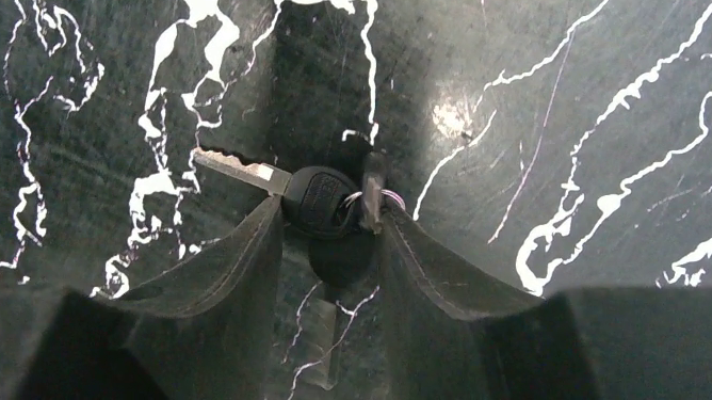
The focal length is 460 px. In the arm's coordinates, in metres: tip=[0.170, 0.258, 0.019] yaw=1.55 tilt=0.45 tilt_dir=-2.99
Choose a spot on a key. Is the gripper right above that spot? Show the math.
Key: at (316, 189)
Spot straight below the gripper: (310, 203)
Offset right in the picture: about 0.003 m
Offset up in the picture: about 0.007 m
Picture right, in the arm's axes = (cos(yaw), sin(yaw)) = (cos(1.55), sin(1.55)) = (0.021, 1.000)
Picture up, in the arm's axes = (-sin(yaw), cos(yaw)) = (-1.000, 0.021)
Move = offset right * picture right + offset up * picture up = 0.003 * (0.021, 1.000) + 0.007 * (-1.000, 0.021) = (-0.007, 0.003) m
New position = tip + move = (0.170, 0.258) + (-0.007, 0.003) = (0.163, 0.261) m
Distance to move = sqrt((-0.007)^2 + 0.003^2) = 0.008 m
Lined up (within 0.02 m)? 0.008 < 0.02, so yes
